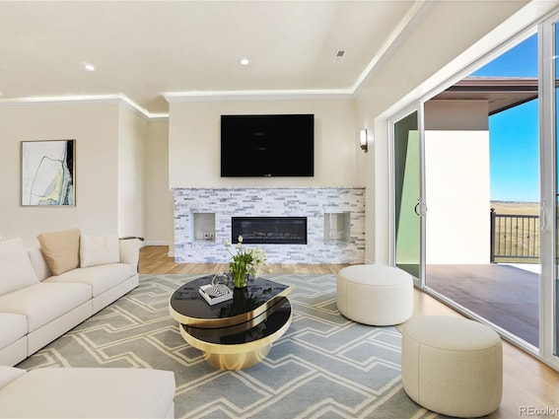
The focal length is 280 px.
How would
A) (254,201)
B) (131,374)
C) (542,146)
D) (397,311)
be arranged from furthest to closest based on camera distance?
1. (254,201)
2. (397,311)
3. (542,146)
4. (131,374)

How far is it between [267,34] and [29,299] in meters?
3.47

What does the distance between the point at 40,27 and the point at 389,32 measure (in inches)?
156

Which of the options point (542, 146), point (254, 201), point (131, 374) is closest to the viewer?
point (131, 374)

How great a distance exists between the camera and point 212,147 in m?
5.19

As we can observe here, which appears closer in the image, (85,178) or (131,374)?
(131,374)

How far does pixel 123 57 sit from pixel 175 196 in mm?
2234

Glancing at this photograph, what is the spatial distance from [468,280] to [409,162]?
1814 mm

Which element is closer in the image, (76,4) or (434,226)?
(76,4)

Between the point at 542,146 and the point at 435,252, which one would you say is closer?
the point at 542,146

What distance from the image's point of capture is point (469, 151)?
5.15m

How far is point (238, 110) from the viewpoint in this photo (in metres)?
5.16

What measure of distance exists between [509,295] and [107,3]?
529 centimetres

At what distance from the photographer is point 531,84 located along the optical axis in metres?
4.26

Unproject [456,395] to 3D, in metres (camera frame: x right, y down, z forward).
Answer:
(0.89, 0.94, 1.46)

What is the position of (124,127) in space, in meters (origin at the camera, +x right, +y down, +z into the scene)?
(-3.06, -1.61, 5.43)

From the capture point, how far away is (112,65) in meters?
3.99

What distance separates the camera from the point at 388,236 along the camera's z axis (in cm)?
442

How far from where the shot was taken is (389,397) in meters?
1.62

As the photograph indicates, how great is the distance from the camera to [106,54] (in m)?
3.68

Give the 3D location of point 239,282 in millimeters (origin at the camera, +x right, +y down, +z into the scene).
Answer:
(-348, 618, 2381)

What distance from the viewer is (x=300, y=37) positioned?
3413 mm

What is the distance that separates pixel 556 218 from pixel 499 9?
1.48 metres
